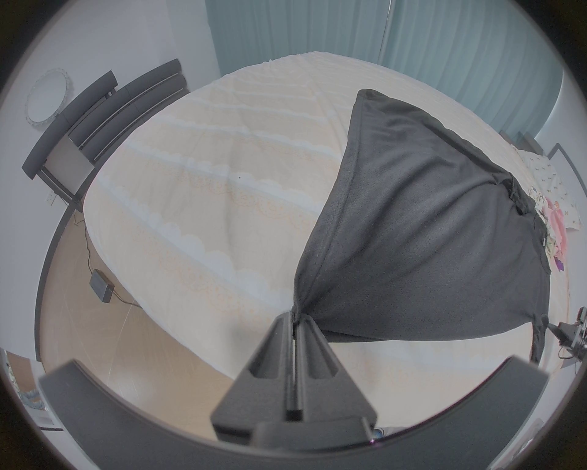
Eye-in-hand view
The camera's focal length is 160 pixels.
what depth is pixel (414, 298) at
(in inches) Close to 3.6 inches.
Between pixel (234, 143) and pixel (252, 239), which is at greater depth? That would be pixel (234, 143).
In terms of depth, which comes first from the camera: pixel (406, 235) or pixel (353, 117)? Closer: pixel (406, 235)
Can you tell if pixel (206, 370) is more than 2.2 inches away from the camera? yep
